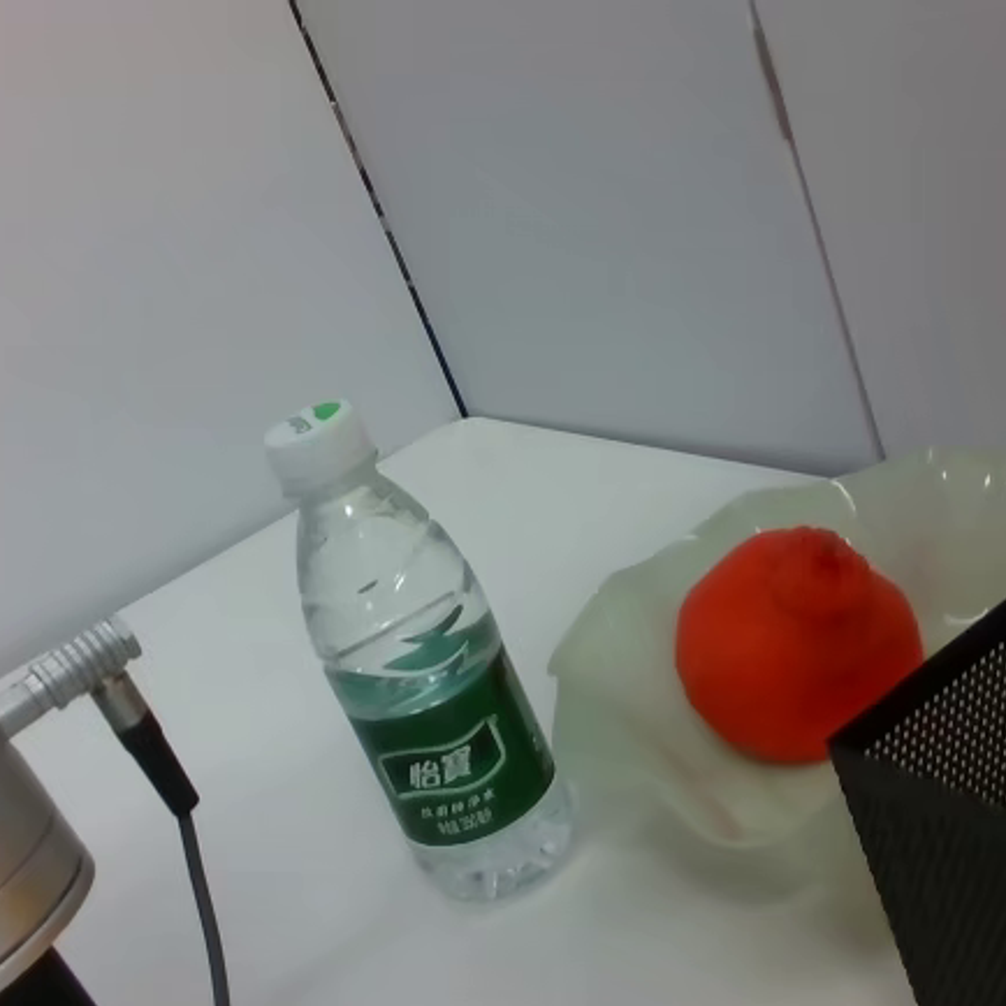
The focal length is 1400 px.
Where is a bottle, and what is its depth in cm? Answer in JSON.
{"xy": [399, 624], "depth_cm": 44.9}
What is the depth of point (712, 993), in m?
0.413
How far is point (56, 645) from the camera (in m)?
0.923
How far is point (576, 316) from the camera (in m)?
0.819
